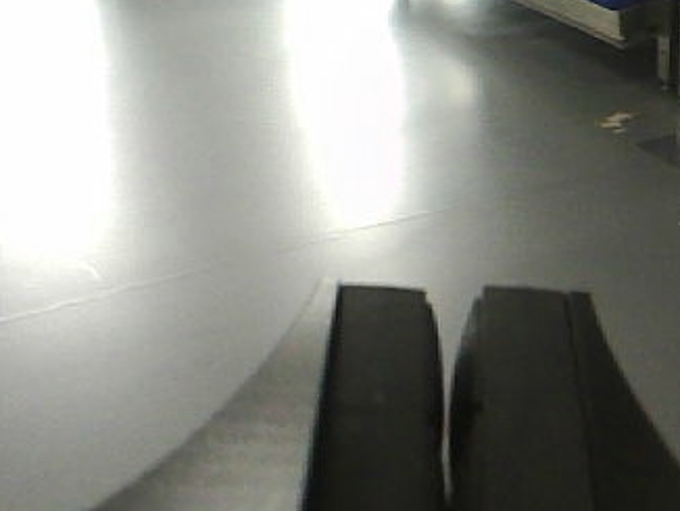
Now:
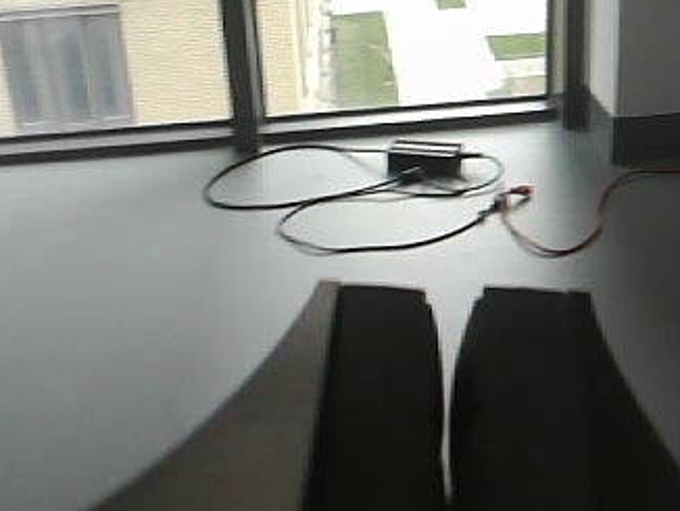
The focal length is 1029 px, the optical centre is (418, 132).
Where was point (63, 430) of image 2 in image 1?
[52, 437]
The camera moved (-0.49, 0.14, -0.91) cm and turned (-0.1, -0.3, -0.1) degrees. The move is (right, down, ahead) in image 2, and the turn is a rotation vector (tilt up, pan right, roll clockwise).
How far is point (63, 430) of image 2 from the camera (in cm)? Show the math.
Match in image 1: (52, 437)
Lens distortion: small
With the camera's turn undone = (52, 437) rotated by (0.1, 0.3, 0.1) degrees = (58, 434)
Shift in x = 58 - 63 = -5 px, too small to triangulate
Depth: about 159.7 cm
